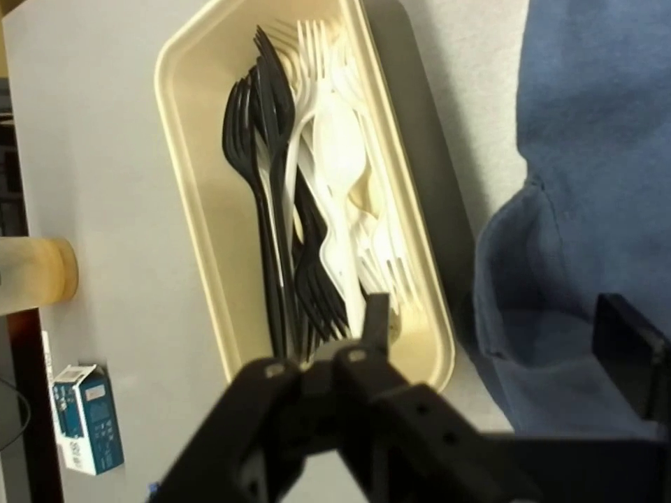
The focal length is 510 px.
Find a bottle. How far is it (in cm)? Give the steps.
Pixel: (15, 276)
Opposite edges: (11, 237), (11, 314)
Span in the image = 314 - 237 = 77 px
Real span ≈ 7.0 cm
Depth = focal length · real span / span in the image = 510 · 7.0 / 77 = 46.4 cm
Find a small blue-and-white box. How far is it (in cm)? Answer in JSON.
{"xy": [88, 420], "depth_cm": 46.4}
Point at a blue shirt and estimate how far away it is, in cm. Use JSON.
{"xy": [644, 175], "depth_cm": 17.8}
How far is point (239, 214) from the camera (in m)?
0.319
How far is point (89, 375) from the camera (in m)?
0.470
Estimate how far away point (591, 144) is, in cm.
18.4
